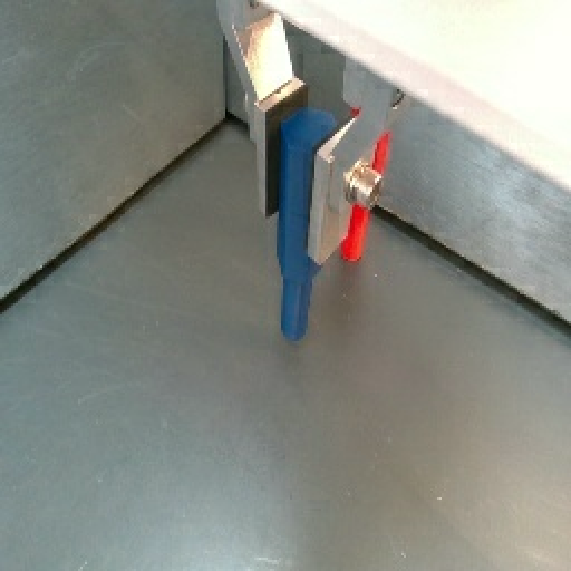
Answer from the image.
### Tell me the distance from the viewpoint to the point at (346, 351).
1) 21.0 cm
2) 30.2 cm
1)

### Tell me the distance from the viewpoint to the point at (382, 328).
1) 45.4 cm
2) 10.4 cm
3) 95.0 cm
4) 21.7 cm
4)

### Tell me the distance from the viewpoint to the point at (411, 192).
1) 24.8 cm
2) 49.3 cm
1)

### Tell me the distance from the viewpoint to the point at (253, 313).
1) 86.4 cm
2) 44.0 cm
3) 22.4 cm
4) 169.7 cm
3)

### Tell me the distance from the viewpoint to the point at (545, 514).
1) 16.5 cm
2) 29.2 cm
1)

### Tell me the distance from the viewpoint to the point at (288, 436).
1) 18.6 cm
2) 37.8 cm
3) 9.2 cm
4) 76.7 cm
1)

